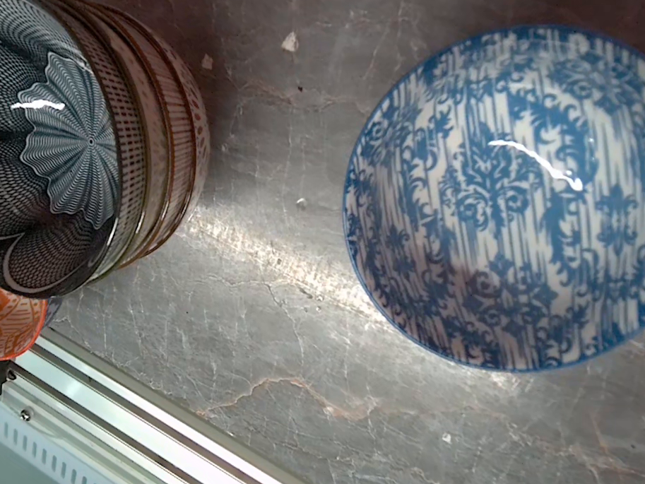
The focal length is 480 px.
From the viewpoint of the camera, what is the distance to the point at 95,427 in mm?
352

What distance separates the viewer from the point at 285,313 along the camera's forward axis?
11.07 inches

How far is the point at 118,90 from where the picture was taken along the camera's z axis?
16.3cm

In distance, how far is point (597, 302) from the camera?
19.6 centimetres

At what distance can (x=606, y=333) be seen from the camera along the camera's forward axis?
185 mm

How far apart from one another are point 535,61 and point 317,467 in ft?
0.796

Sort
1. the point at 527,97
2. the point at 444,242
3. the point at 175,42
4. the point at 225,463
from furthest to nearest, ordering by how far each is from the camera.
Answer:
the point at 225,463 → the point at 175,42 → the point at 444,242 → the point at 527,97

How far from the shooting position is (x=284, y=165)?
0.259 meters

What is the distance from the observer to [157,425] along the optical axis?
33.4 centimetres

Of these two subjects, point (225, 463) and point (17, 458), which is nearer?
point (225, 463)

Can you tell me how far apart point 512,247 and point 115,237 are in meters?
0.171

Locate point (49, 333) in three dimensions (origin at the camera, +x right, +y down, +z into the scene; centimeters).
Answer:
(-21.4, 6.6, 34.5)

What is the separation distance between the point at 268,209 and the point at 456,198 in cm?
9.9

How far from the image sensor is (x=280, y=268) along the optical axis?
275 millimetres

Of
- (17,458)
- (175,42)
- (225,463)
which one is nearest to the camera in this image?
(175,42)

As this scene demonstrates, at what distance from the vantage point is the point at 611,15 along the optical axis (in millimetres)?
207

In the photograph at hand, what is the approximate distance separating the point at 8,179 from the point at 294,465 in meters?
0.231

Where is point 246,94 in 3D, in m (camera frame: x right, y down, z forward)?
(-0.042, -0.073, 0.255)

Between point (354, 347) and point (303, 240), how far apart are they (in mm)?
64

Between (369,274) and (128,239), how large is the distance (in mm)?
100

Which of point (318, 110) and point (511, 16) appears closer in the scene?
point (511, 16)

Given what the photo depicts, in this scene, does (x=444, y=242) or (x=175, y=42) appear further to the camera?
(x=175, y=42)

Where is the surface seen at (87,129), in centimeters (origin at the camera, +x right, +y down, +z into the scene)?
(-11.2, -4.9, 21.6)
